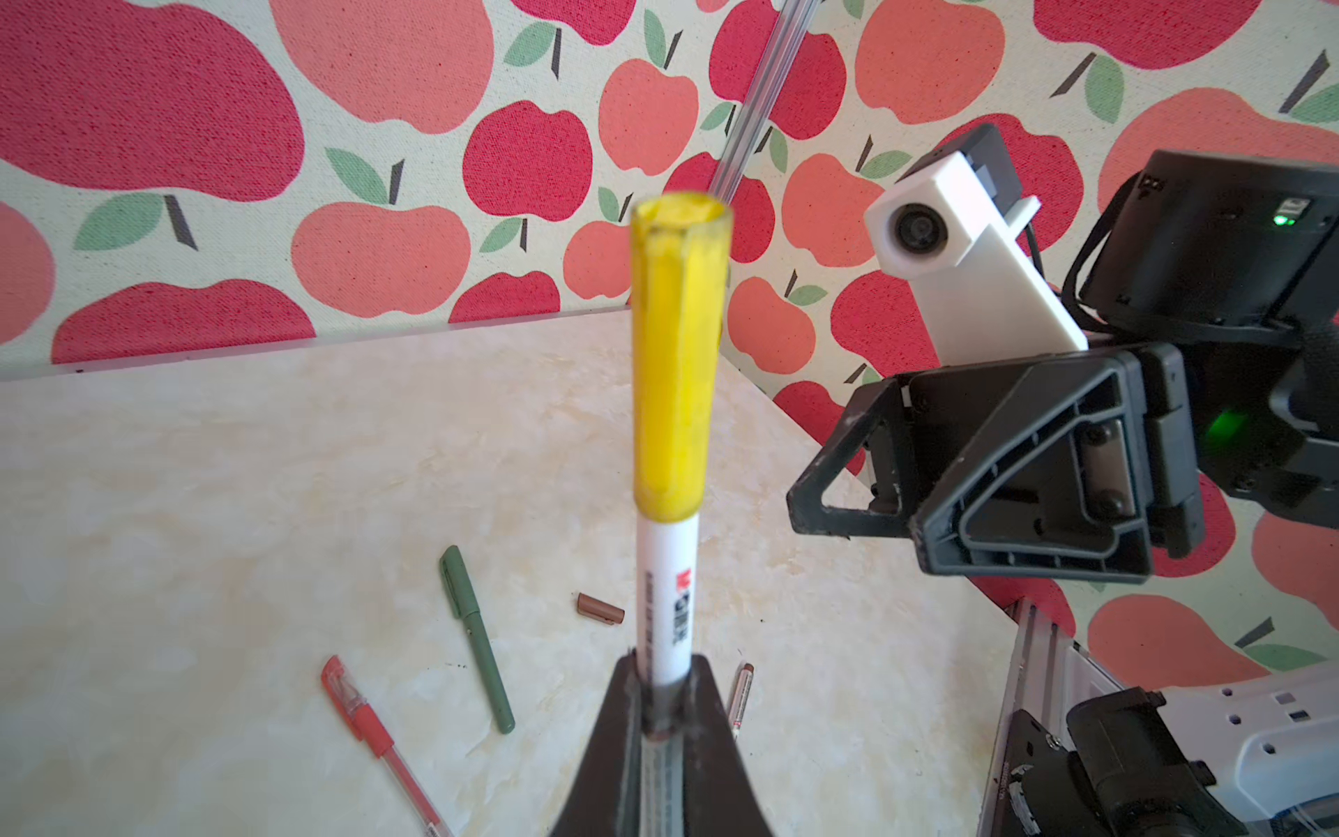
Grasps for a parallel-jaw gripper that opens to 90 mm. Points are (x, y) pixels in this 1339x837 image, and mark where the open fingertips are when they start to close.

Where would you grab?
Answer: [[451, 630], [492, 619]]

